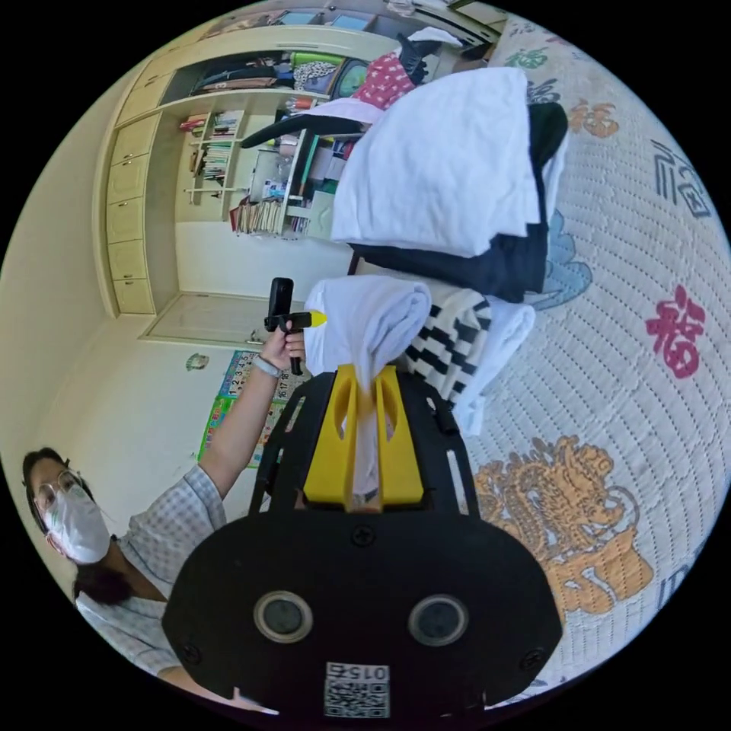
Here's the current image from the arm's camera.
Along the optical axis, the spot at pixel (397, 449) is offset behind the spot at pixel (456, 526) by 2.8 cm.
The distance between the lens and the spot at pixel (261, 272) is 223.2 cm.
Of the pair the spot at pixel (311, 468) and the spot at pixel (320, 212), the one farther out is the spot at pixel (320, 212).
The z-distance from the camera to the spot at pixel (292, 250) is 208.1 cm.
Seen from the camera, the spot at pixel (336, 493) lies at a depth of 5.9 cm.
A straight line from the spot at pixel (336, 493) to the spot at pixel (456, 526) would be 3.6 cm long.
